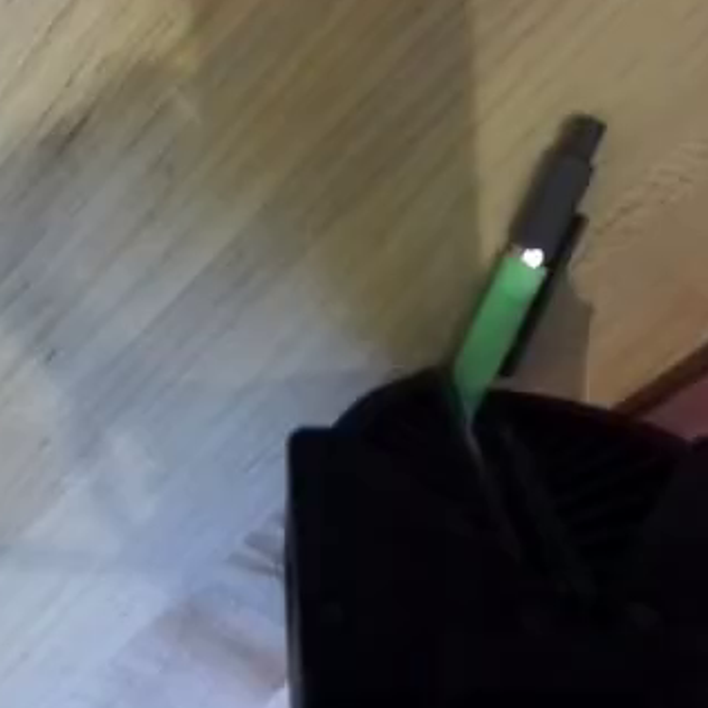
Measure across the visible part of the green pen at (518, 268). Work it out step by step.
Physical size ~ 1.3 cm
Edges: (496, 259), (548, 282)
Apparent size = sqrt((548 - 496)**2 + (282 - 259)**2) = 57 px
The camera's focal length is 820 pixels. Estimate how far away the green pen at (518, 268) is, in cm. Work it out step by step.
Distance = focal length * physical size / apparent size = 820 * 1.3 / 57 = 18.7 cm
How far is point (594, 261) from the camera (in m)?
0.20
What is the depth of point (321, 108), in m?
0.17
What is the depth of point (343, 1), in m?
0.17
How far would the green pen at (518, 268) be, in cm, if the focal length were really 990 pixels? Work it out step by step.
Distance = focal length * physical size / apparent size = 990 * 1.3 / 57 = 22.6 cm
